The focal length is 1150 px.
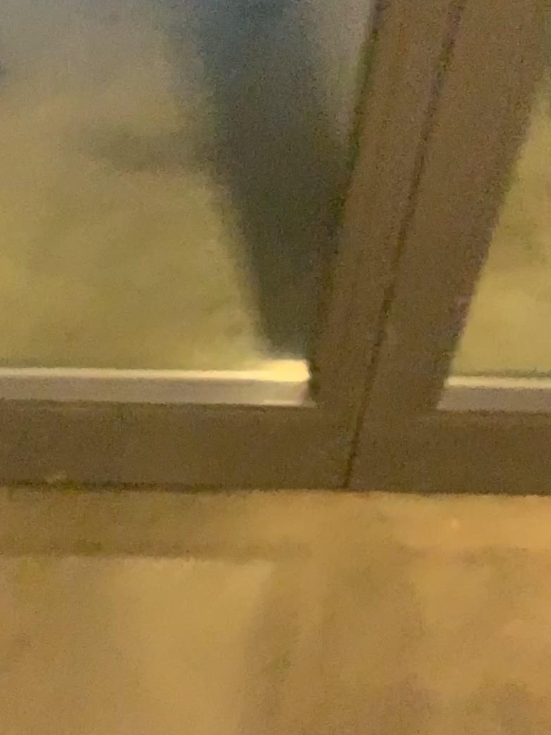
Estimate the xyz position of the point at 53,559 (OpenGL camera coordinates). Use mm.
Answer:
(-287, -248, -1474)

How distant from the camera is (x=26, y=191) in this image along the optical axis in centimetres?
189

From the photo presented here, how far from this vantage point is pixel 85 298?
5.75 ft

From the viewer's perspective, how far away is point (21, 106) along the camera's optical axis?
6.63 feet

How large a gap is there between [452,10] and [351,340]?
44cm

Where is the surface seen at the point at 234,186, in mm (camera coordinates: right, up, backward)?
(-69, 307, -1937)

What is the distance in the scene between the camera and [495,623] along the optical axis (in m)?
1.47

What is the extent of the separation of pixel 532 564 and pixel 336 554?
256 mm

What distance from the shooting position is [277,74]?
6.97 feet

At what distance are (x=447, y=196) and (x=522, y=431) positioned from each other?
0.45 m

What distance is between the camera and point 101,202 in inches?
74.4

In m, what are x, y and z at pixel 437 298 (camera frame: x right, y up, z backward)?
(0.18, 0.08, -1.27)

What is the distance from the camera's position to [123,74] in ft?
6.88

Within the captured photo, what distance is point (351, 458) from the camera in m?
1.51

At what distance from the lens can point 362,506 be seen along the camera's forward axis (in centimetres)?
156

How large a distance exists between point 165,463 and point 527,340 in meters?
0.62
